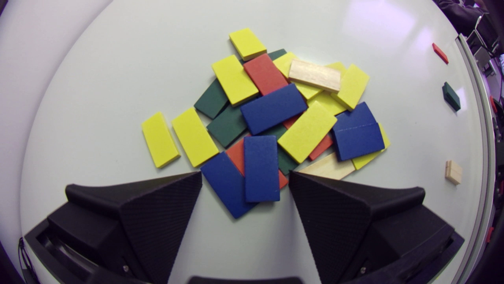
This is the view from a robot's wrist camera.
Give me the width of the blue brick, please. Give it in metres. Roughly is fine. Answer in a sentence.
Answer: Edge to edge, the blue brick spans 0.02 m.
How long is the blue brick, as best you can tell in metres? Roughly is fine. Answer in a sentence.
Answer: Based on the photo, the length of the blue brick is estimated at 0.04 m.
